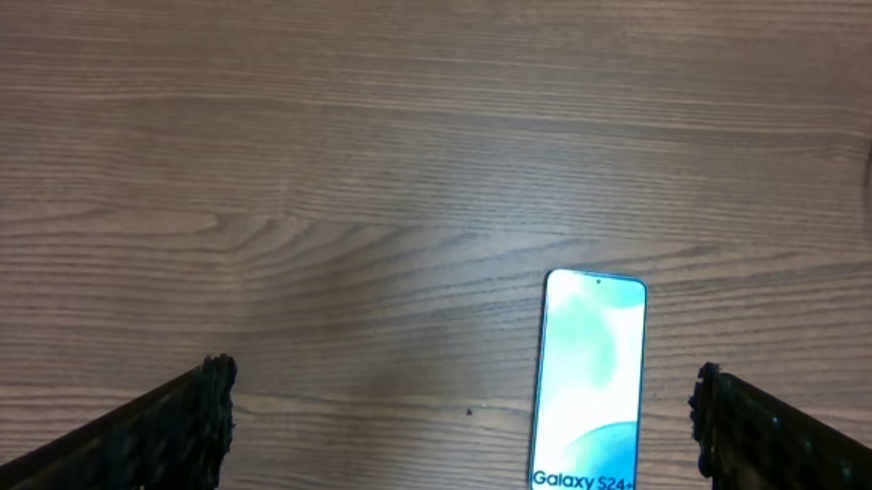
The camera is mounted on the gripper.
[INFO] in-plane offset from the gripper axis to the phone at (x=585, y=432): right by 8.2 cm, down by 21.0 cm
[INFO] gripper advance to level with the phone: 17.0 cm
